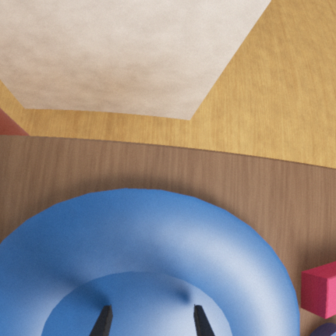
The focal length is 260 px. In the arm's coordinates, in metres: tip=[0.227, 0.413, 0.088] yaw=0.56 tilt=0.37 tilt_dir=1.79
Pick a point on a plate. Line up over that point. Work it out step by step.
Plate: at (142, 285)
Where the gripper would land: (151, 307)
Gap right in the picture ≈ -0.006 m
Gap up in the picture ≈ 0.017 m
Picture right, in the arm's axes = (cos(yaw), sin(yaw)) = (cos(0.56), sin(0.56)) = (0.847, 0.531)
Picture up, in the arm's axes = (-sin(yaw), cos(yaw)) = (-0.531, 0.847)
Move = gap right × picture right + gap up × picture up = -0.006 × (0.847, 0.531) + 0.017 × (-0.531, 0.847) = (-0.014, 0.011) m
New position = tip + move = (0.227, 0.413) + (-0.014, 0.011) = (0.213, 0.424) m
Distance to move = √((-0.014)² + 0.011²) = 0.018 m
Lined up before moving (within 0.02 m)? 0.018 < 0.02, so yes
